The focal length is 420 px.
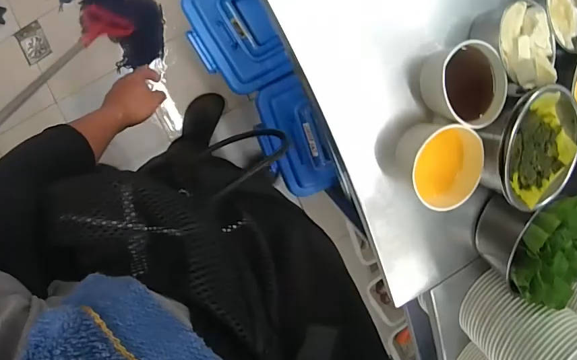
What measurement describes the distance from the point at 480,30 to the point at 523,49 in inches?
3.71

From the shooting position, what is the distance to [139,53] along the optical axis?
1.290m

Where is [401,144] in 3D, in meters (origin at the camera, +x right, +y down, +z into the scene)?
(0.161, -0.045, 0.577)

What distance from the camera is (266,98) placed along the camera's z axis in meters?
0.968

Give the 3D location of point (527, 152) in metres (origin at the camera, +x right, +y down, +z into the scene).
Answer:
(0.334, -0.019, 0.505)

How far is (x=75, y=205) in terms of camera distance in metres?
0.237

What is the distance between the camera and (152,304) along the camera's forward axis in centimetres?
12.2

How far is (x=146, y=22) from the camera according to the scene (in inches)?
48.68

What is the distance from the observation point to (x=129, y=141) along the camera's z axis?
102.3 cm

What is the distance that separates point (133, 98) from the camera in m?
0.539

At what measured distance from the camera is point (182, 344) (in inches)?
4.68

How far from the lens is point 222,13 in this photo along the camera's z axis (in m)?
0.846

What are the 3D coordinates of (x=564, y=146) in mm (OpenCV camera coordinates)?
(401, -23, 498)
